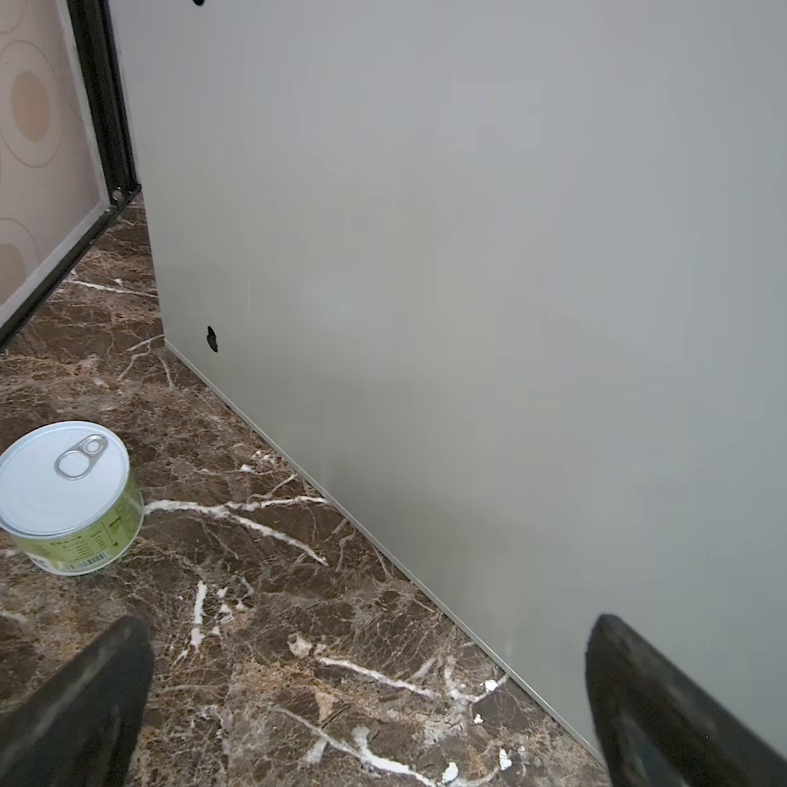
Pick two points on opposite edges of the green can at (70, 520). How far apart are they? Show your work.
Actual size: about 9.3 cm
Edges: (40, 428), (88, 572)
Size in pixels = sqrt((88 - 40)^2 + (572 - 428)^2) = 152 px
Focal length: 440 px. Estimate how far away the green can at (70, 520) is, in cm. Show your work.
Distance = focal length * actual size / size in pixels = 440 * 9.3 / 152 = 26.9 cm
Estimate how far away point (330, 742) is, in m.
0.274
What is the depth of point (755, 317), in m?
0.126
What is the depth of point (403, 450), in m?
0.260
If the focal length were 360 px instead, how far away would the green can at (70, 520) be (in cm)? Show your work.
Distance = focal length * actual size / size in pixels = 360 * 9.3 / 152 = 22.0 cm
